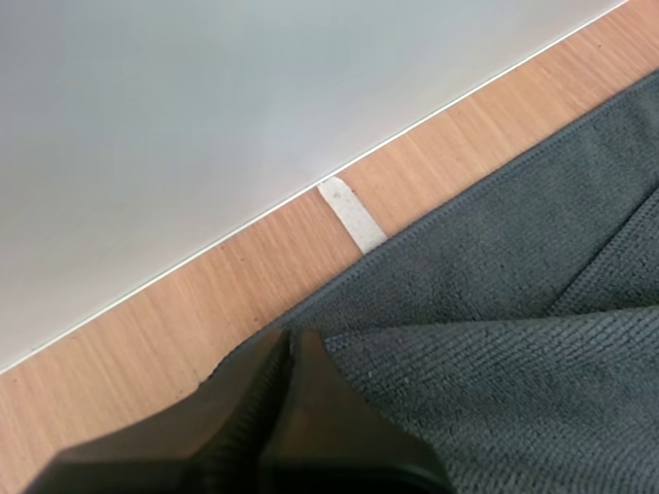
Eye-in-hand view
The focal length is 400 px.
If the robot picked up the white tape strip, it would carry it to the grey towel near [495, 329] by moving it to the right in the frame.
Considering only the image's vertical axis, the way the white tape strip lies from the grey towel near [495, 329] is up.
